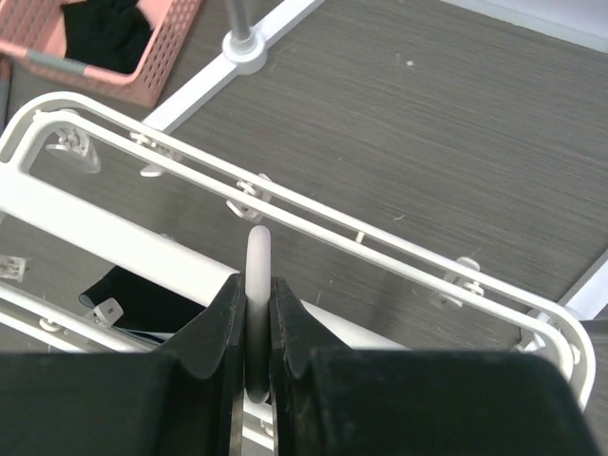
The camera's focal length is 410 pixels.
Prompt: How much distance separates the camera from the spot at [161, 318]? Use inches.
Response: 11.2 inches

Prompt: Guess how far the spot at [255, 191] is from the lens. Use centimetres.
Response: 26.3 centimetres

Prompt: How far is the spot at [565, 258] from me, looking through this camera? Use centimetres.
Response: 49.5 centimetres

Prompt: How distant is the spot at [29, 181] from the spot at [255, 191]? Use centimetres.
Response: 13.1 centimetres

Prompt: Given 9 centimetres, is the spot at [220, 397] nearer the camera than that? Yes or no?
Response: yes

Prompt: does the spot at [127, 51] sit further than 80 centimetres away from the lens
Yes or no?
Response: no

